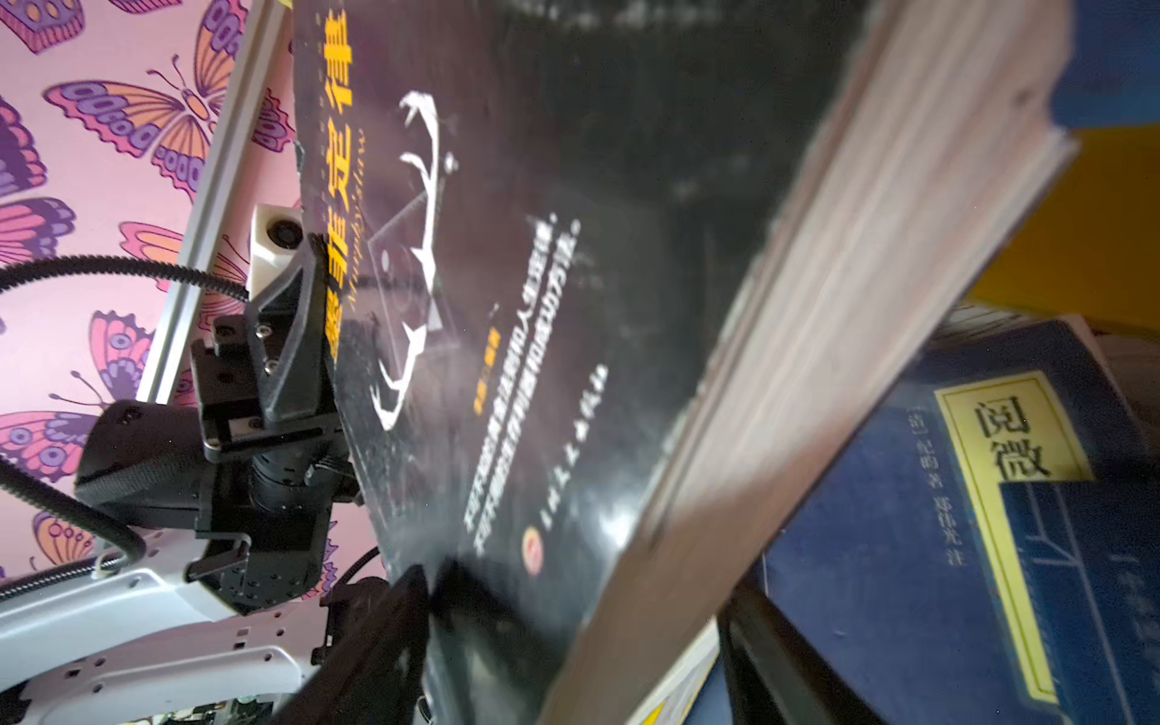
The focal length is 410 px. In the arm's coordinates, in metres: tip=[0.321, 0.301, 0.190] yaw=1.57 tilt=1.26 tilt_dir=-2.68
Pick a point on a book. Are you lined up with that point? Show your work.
Book: at (654, 217)
Spot straight below the gripper: (564, 586)
Error right in the picture ≈ 0.069 m
Error up in the picture ≈ 0.026 m
Picture right, in the arm's axes = (cos(yaw), sin(yaw)) = (cos(1.57), sin(1.57)) = (0.001, 1.000)
Picture up, in the arm's axes = (-sin(yaw), cos(yaw)) = (-1.000, 0.001)
Move = error right × picture right + error up × picture up = 0.069 × (0.001, 1.000) + 0.026 × (-1.000, 0.001) = (-0.026, 0.069) m
Target = tip + move = (0.321, 0.301) + (-0.026, 0.069) = (0.295, 0.370) m
Distance to move = √((-0.026)² + 0.069²) = 0.074 m
Lined up (within 0.02 m)? 0.074 ≥ 0.02, so no
